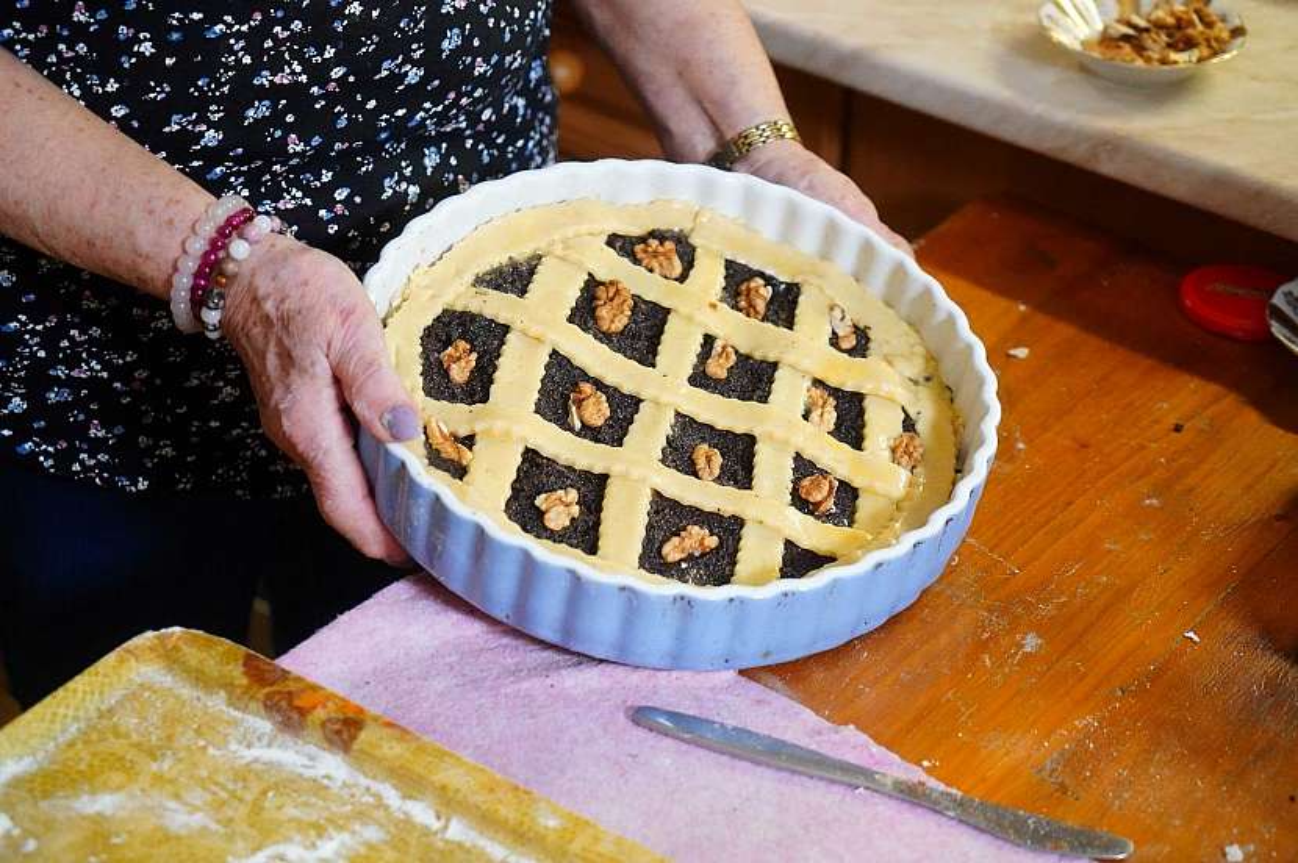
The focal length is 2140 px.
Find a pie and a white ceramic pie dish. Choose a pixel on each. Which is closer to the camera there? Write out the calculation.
Pie: pixel (671, 393), depth ≈ 99.6 cm
White ceramic pie dish: pixel (679, 605), depth ≈ 87.8 cm
Comparison: 87.8 < 99.6
Closer: white ceramic pie dish
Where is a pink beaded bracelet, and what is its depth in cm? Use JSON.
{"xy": [215, 261], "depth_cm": 96.6}
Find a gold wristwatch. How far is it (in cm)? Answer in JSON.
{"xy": [752, 141], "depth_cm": 114.8}
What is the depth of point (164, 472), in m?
1.117
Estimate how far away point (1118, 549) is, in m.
0.988
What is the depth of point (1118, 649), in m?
0.938
